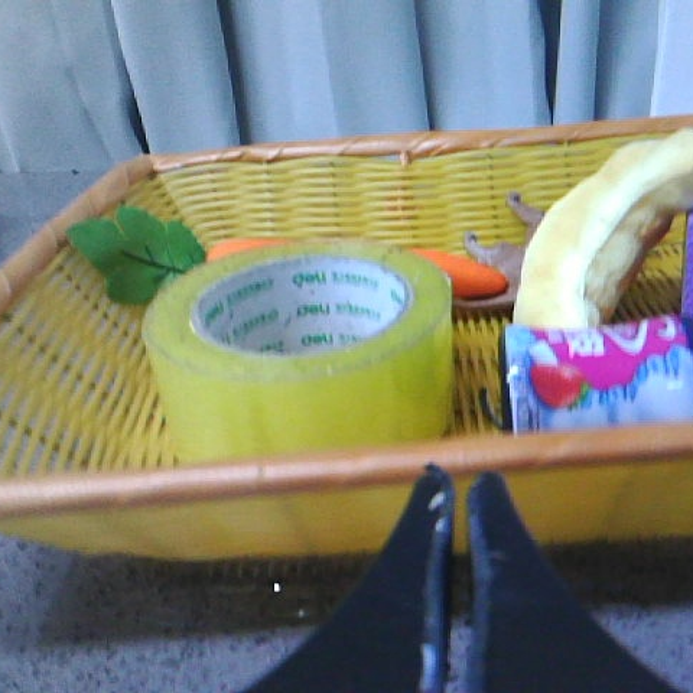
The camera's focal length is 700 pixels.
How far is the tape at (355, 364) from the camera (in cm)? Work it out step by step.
Real size ≈ 10.1 cm
Edges: (150, 363), (450, 333)
Size in the image = √((450 - 150)² + (363 - 333)²) = 301 px
Distance = focal length · real size / size in the image = 700 · 10.1 / 301 = 23.5 cm
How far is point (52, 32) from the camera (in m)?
0.534
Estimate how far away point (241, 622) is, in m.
0.210
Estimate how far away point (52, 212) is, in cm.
51.6
